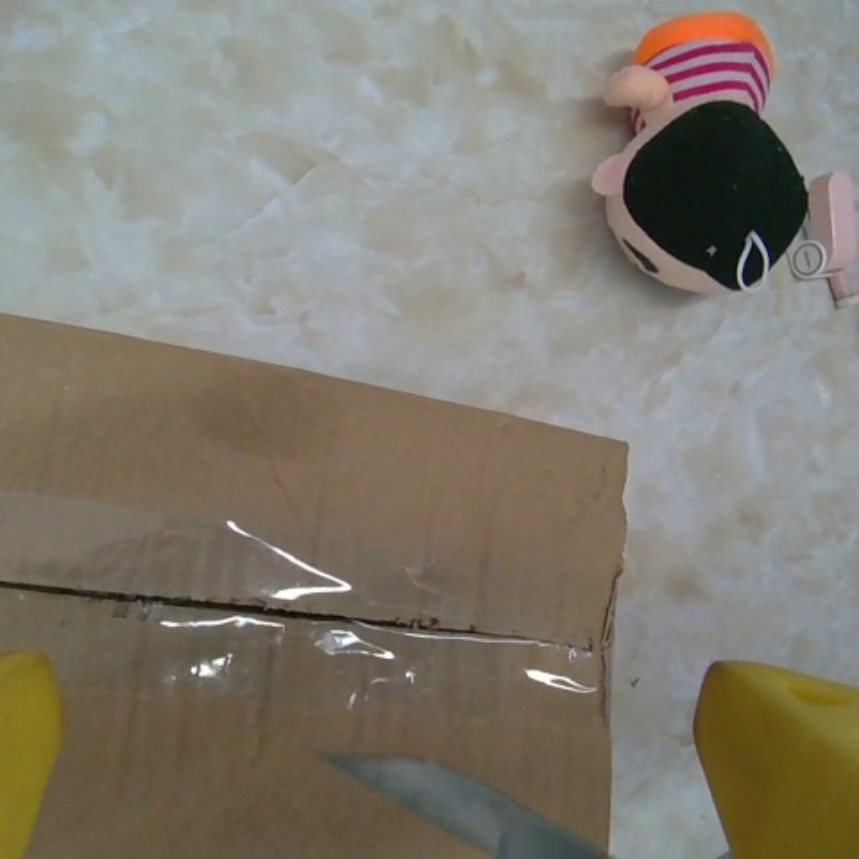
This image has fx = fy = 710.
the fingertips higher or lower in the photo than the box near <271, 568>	lower
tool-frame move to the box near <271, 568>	2.9 cm left, 4.3 cm down and 8.5 cm forward
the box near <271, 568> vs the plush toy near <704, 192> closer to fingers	the box
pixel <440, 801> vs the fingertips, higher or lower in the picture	lower
